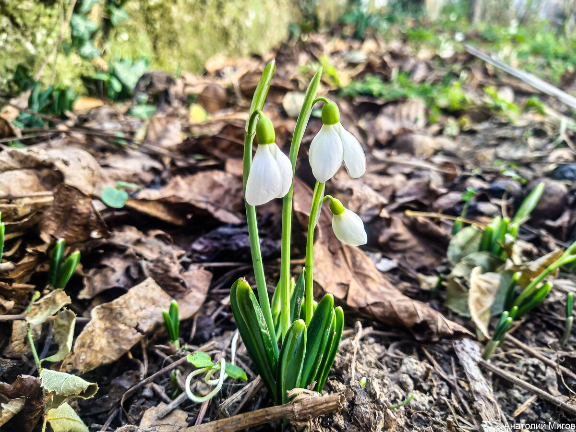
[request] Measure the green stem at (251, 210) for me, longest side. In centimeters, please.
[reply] 10 centimeters
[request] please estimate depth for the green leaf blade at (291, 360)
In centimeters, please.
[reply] 17 centimeters
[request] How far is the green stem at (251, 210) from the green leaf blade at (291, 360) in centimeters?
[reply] 5 centimeters
